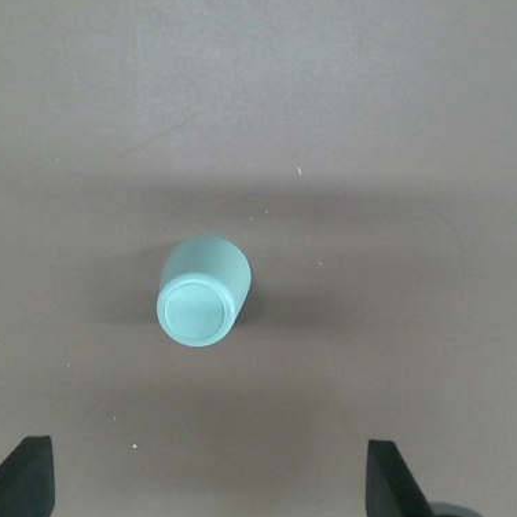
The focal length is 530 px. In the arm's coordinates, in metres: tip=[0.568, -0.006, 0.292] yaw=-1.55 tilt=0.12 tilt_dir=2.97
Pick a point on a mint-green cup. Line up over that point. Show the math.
Mint-green cup: pixel (206, 274)
Where the gripper would land: (242, 249)
Offset right in the image ≈ -0.023 m
Offset up in the image ≈ -0.002 m
Image right, in the arm's axes = (cos(yaw), sin(yaw)) = (cos(-1.55), sin(-1.55)) = (0.021, -1.000)
Image up, in the arm's axes = (-sin(yaw), cos(yaw)) = (1.000, 0.021)
Move = offset right * image right + offset up * image up = -0.023 * (0.021, -1.000) + (-0.002) * (1.000, 0.021) = (-0.002, 0.023) m
Goal = tip + move = (0.568, -0.006) + (-0.002, 0.023) = (0.566, 0.017) m
Distance to move = sqrt((-0.002)^2 + 0.023^2) = 0.023 m
Lined up to begin with (within 0.02 m)? 0.023 >= 0.02, so no
